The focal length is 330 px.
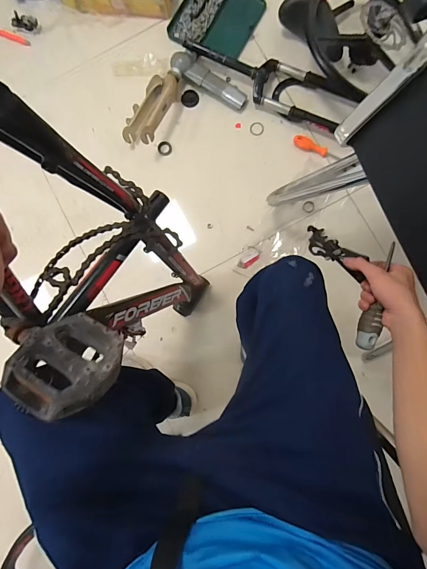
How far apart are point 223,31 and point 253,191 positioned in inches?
20.73

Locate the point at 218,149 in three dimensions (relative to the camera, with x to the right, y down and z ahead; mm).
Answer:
(16, -423, 1030)

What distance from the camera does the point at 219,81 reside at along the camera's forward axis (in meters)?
1.020

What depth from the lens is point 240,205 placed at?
1016 millimetres

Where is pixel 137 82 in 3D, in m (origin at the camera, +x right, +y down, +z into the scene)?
(-0.243, -0.649, 1.058)

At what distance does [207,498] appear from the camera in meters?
0.450

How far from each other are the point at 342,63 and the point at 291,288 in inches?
36.58

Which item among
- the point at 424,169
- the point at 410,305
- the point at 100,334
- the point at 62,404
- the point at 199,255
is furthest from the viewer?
the point at 199,255

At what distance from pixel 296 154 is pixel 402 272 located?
64.7cm

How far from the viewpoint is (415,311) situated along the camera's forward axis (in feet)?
1.402

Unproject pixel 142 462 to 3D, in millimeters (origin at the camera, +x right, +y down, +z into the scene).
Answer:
(-105, 266, 490)

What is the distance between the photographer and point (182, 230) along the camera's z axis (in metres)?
1.005

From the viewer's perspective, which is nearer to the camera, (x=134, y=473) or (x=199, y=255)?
(x=134, y=473)

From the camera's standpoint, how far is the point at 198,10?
1051 millimetres

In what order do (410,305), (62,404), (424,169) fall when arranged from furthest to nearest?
1. (424,169)
2. (410,305)
3. (62,404)

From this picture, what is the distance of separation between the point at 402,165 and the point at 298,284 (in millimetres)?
250

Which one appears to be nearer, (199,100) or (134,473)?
(134,473)

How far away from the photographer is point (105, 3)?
104.6 centimetres

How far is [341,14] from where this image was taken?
1.034m

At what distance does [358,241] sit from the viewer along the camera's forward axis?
0.993 metres

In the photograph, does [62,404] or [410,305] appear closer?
[62,404]

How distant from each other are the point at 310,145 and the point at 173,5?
634 millimetres

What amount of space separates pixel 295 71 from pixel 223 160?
13.39 inches
